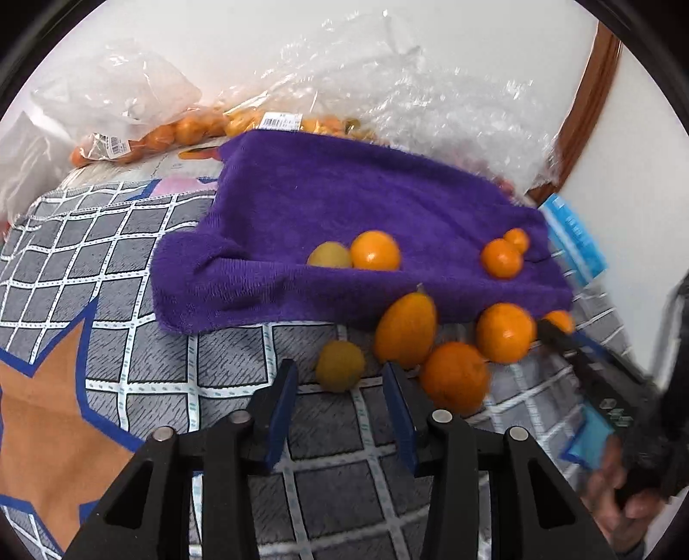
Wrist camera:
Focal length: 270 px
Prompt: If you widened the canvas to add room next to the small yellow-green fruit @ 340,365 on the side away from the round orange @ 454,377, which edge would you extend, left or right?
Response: Left.

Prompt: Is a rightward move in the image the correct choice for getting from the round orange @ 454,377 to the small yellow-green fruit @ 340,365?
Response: No.

